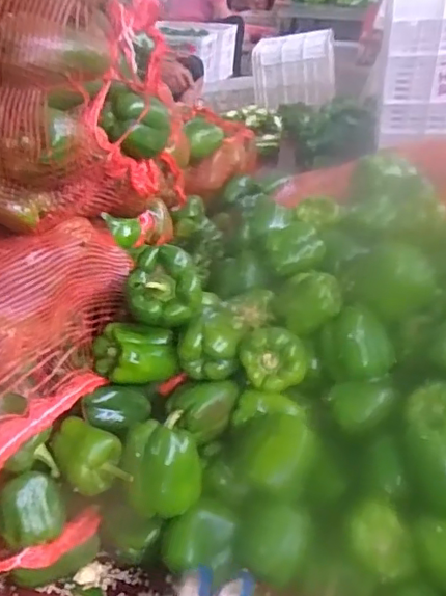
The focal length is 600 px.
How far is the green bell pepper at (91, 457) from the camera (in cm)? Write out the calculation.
Edges: (86, 421), (86, 497)
True size ≈ 7.9 cm
Size in pixels = 497 − 421 = 76 px
Distance = focal length × true size ÷ size in pixels = 600 × 7.9 ÷ 76 = 62.4 cm
